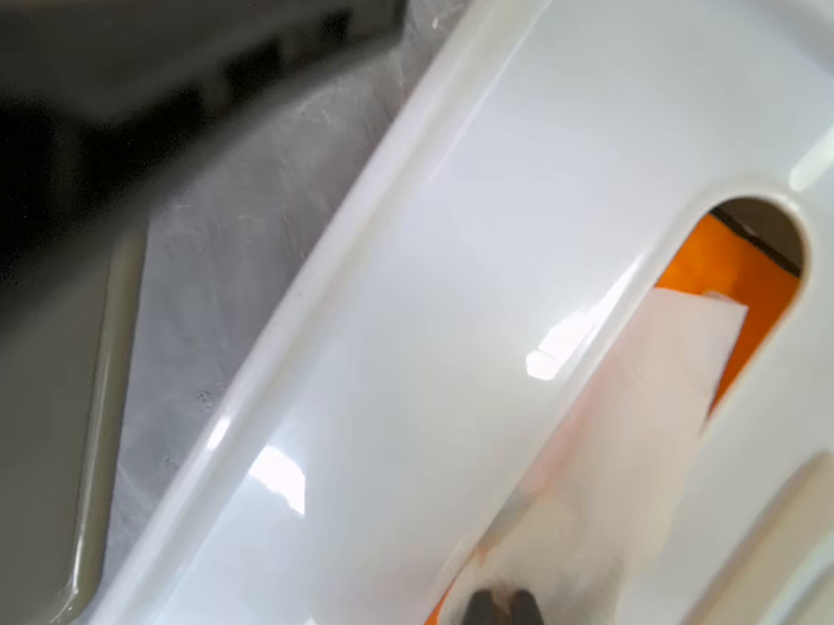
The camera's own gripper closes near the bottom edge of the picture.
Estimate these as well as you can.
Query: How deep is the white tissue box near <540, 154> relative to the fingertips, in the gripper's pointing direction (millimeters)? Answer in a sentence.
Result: Along the tool axis, the white tissue box near <540, 154> sits beyond the tool tip by 40 mm.
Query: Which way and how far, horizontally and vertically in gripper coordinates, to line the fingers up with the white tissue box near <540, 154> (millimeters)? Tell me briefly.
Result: Move 8 mm to the right and 66 mm up.
